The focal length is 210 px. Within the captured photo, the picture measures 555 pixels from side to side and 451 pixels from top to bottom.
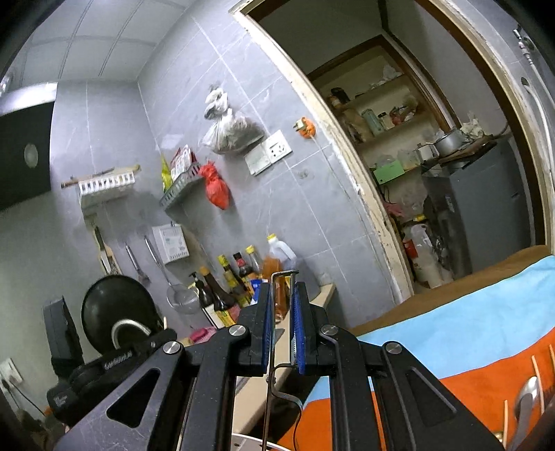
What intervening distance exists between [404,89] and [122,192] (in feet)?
7.262

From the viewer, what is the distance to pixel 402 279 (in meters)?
0.619

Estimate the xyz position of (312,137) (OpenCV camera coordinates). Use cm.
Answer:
(10.4, -30.1, 61.0)

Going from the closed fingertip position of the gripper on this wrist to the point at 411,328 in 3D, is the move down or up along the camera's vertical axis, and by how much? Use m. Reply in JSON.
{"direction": "down", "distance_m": 0.132}

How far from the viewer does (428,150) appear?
1329mm

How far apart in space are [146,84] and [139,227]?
0.948m

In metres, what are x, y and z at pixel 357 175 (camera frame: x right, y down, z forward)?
(0.235, -0.178, 0.597)

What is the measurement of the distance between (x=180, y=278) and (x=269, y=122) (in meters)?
0.715

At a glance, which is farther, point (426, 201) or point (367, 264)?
point (426, 201)

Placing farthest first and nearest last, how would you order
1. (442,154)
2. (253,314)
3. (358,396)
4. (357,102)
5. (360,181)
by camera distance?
1. (357,102)
2. (442,154)
3. (360,181)
4. (253,314)
5. (358,396)

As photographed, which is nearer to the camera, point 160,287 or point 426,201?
point 160,287

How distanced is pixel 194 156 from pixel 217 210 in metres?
0.267

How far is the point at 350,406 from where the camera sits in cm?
4.2

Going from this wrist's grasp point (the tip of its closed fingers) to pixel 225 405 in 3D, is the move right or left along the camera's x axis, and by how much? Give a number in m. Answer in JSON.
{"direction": "left", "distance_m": 0.016}

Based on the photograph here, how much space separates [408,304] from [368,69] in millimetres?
2076

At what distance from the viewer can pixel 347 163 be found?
1.957 ft

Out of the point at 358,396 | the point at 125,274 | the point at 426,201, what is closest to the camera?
the point at 358,396

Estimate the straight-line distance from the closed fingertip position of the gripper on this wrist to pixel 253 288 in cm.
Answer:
70.3

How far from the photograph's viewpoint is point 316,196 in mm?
666

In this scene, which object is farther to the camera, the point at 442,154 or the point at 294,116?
the point at 442,154

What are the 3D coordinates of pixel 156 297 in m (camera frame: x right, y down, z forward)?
(-0.488, 0.254, 0.722)

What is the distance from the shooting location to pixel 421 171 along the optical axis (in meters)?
1.501

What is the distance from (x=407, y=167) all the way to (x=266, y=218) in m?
1.421

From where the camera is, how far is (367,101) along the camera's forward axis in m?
1.547

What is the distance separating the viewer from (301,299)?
0.330 feet

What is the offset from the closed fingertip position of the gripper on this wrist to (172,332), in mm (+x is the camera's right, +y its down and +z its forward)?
(-128, 81, 84)

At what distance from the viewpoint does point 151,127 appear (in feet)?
3.120
